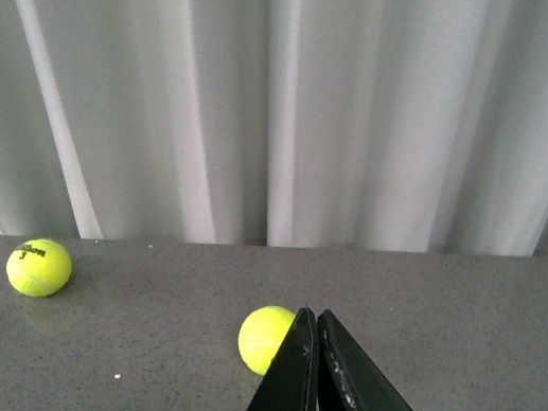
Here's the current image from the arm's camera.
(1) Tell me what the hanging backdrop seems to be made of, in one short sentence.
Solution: It seems to be made of fabric.
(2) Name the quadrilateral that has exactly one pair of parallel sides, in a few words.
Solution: A trapezoid (trapezium in British English)
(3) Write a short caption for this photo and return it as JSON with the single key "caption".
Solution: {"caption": "Two tennis balls on a dark speckled surface in front of a pale curtain"}
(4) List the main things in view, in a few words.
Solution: Two tennis balls, dark gripper fingers, speckled surface, pale curtain
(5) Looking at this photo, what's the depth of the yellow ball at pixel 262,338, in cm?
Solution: 38.5
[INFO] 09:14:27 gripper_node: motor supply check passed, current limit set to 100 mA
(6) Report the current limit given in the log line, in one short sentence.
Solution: The current limit is set to 100 mA.
